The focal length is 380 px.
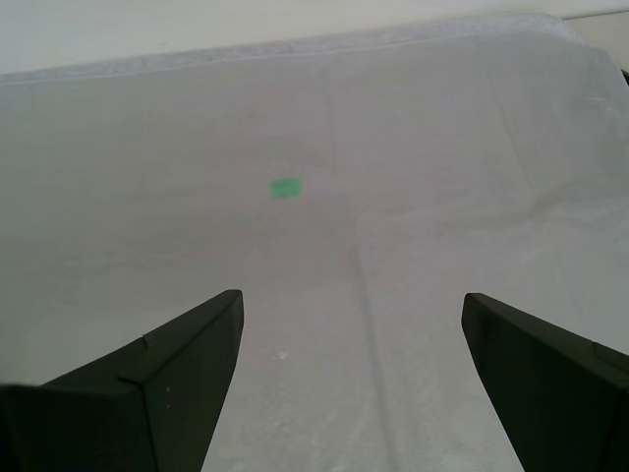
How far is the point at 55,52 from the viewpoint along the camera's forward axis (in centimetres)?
39.2

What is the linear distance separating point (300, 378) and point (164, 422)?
0.779ft

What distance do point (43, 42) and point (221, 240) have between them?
28.7cm

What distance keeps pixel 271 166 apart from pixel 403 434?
25.1cm

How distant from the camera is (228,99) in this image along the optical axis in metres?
0.392

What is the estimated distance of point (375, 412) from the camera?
0.279m

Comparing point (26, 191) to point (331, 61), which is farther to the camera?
point (331, 61)

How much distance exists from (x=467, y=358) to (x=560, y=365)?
246 mm

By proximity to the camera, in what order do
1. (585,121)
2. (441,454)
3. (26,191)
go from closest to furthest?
(441,454), (26,191), (585,121)

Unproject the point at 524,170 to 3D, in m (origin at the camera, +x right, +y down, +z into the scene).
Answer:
(0.191, -0.064, 0.357)

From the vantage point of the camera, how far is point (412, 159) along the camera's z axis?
0.362m

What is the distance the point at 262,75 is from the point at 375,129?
13.8 centimetres

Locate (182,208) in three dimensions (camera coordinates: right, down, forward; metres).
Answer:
(-0.127, -0.027, 0.342)

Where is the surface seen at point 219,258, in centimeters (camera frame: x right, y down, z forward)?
(-8.8, 1.7, 32.4)

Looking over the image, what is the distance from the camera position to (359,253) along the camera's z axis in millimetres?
326

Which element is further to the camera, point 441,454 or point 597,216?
point 597,216

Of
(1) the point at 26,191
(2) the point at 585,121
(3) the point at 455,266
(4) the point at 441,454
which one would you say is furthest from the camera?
(2) the point at 585,121

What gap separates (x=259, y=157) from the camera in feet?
1.192

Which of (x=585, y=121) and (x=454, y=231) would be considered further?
(x=585, y=121)

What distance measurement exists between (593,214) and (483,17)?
0.260 metres

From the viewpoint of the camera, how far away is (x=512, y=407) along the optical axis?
0.083m

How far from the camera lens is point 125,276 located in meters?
0.317

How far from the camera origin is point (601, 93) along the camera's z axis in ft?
1.295
